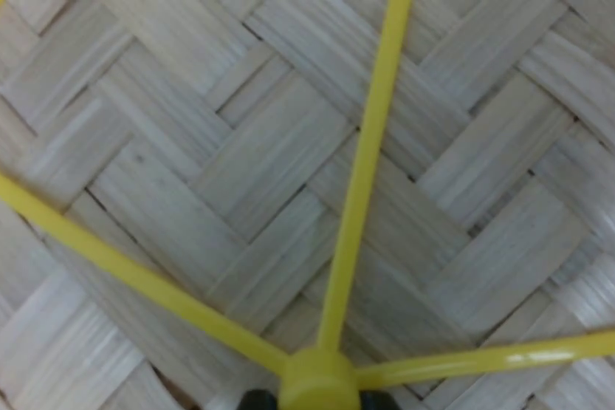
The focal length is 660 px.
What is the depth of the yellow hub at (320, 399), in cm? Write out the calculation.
Real size ≈ 1.3 cm
Edges: (278, 399), (359, 399)
Apparent size = 359 − 278 = 81 px
Distance from the camera = focal length × real size / apparent size = 660 × 1.3 / 81 = 10.6 cm
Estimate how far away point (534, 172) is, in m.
0.120
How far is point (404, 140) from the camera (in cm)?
12.2
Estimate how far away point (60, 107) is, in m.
0.127
